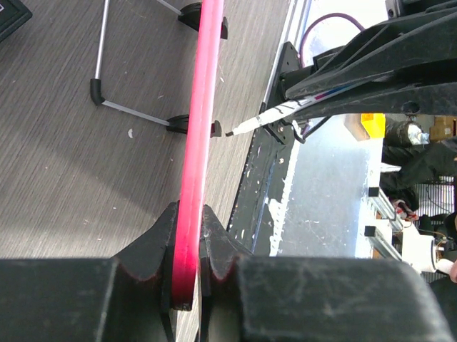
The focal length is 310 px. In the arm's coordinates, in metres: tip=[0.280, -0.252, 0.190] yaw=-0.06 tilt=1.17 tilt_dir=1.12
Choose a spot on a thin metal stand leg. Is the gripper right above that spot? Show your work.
Thin metal stand leg: pixel (100, 57)
Where the gripper would land: (60, 214)
Offset right in the image ≈ 0.028 m
Offset up in the image ≈ 0.162 m
Image right, in the arm's axes = (cos(yaw), sin(yaw)) = (cos(-0.06), sin(-0.06)) = (0.998, -0.060)
Image up, in the arm's axes = (-sin(yaw), cos(yaw)) = (0.060, 0.998)
Move = offset right * image right + offset up * image up = 0.028 * (0.998, -0.060) + 0.162 * (0.060, 0.998) = (0.038, 0.160) m
New position = tip + move = (0.280, -0.252) + (0.038, 0.160) = (0.318, -0.092) m
Distance to move = sqrt(0.038^2 + 0.160^2) = 0.164 m
Lined up (within 0.02 m)? 0.164 >= 0.02, so no
